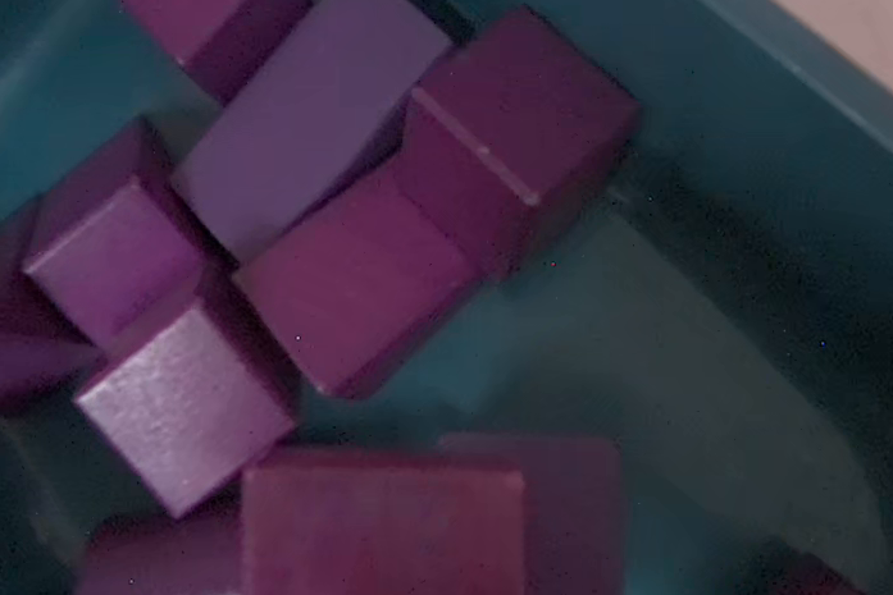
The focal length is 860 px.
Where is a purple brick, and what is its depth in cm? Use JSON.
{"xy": [310, 124], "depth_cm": 17.9}
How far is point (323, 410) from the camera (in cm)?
18.5
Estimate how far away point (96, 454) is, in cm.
19.4
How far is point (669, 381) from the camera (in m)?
0.168
